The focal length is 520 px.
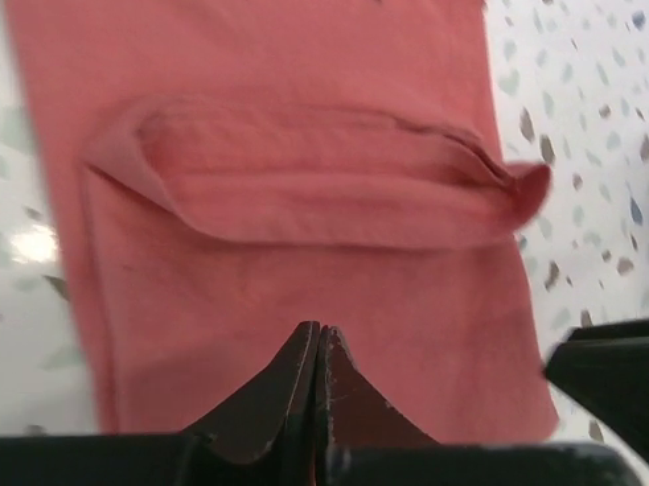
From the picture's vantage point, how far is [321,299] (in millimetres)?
238

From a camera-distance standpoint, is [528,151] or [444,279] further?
[528,151]

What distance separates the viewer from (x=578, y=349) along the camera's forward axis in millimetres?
172

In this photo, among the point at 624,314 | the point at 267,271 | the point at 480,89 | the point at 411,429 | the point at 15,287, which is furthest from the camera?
the point at 624,314

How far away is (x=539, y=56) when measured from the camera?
334mm

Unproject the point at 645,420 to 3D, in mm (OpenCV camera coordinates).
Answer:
(101, 56, 155)

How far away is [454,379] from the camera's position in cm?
26.9

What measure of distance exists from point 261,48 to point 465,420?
21.4cm

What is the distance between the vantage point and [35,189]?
0.19 m

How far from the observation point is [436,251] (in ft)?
0.88

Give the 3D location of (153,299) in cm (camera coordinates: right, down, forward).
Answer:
(-6.6, 2.2, 20.3)

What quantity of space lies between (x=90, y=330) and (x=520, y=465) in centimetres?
19.3

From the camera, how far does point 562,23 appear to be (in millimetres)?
348

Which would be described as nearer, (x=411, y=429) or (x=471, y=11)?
(x=411, y=429)

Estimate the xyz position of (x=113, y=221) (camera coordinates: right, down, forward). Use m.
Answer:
(-0.079, -0.008, 0.196)

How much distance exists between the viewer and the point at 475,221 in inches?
10.42

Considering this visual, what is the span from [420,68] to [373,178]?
0.272 feet

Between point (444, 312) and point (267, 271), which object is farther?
point (444, 312)

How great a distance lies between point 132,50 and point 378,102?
11.3 centimetres

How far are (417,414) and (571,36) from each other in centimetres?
28.0

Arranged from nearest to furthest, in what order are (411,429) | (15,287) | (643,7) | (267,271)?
(411,429)
(15,287)
(267,271)
(643,7)

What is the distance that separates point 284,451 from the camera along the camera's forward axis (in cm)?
6.7

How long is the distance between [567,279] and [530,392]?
0.08m
